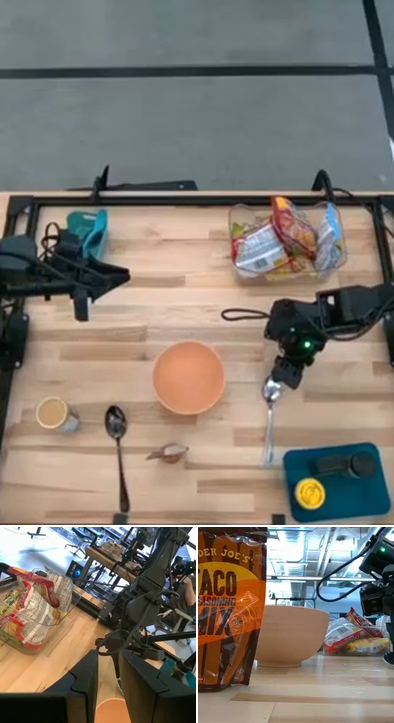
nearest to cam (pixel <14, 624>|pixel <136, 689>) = pixel <136, 689>
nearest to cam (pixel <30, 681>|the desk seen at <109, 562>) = pixel <30, 681>
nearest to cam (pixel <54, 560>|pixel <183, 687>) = pixel <183, 687>
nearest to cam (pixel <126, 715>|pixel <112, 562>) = pixel <126, 715>
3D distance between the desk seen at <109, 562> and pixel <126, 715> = 1.772 meters
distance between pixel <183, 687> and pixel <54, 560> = 4.041 meters
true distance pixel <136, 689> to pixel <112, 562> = 2.026 meters
